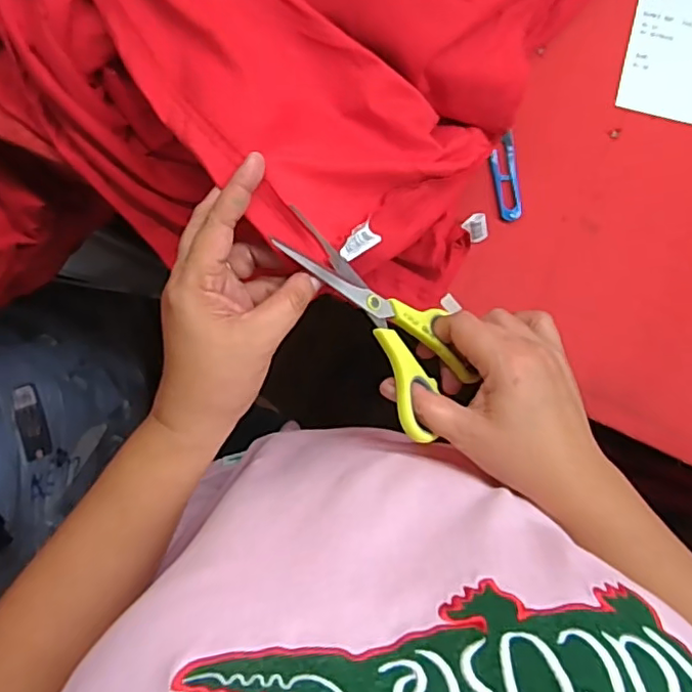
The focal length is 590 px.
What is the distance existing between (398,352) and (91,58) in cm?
35.8

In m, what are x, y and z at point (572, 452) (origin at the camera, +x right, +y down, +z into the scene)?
(0.143, 0.064, 0.381)

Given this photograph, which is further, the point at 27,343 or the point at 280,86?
the point at 27,343

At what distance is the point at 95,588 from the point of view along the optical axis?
1.132 feet

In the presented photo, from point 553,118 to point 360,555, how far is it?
1.430ft

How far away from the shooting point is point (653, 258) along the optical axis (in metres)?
0.57

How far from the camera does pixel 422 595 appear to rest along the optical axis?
27.5 cm

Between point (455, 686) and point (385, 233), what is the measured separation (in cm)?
32.0

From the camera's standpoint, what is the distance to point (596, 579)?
11.16 inches

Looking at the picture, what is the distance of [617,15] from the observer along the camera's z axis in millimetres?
521

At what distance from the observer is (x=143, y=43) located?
0.43 meters

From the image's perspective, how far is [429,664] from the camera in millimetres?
244

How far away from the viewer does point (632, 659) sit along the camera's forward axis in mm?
244

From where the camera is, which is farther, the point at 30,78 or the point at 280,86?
the point at 30,78

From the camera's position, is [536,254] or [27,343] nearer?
[536,254]

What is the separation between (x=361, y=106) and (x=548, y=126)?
0.669 ft

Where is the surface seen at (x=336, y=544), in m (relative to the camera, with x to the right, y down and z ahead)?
(-0.004, 0.096, 0.310)

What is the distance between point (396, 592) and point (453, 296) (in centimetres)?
33.6

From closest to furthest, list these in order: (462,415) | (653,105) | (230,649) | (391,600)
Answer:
(230,649) < (391,600) < (462,415) < (653,105)

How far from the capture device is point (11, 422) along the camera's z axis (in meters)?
0.98

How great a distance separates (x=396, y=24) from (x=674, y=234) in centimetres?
34.3

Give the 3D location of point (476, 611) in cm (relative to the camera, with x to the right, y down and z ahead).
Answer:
(5.5, 10.8, 26.3)

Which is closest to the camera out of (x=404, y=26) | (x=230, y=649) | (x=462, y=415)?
(x=230, y=649)
